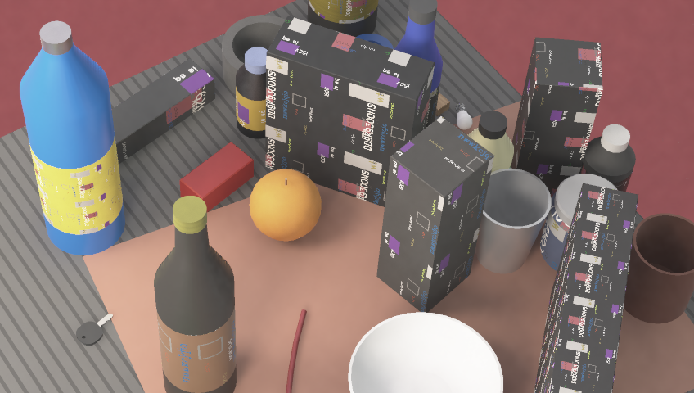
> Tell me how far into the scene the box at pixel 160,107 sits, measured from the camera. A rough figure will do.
171 cm
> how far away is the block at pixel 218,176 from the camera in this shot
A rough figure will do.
166 cm
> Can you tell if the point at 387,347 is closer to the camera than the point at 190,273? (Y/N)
N
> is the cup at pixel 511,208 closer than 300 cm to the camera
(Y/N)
Y
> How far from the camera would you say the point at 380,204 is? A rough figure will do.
168 cm
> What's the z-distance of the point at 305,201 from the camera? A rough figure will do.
160 cm
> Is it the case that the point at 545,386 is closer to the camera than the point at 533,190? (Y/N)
Y
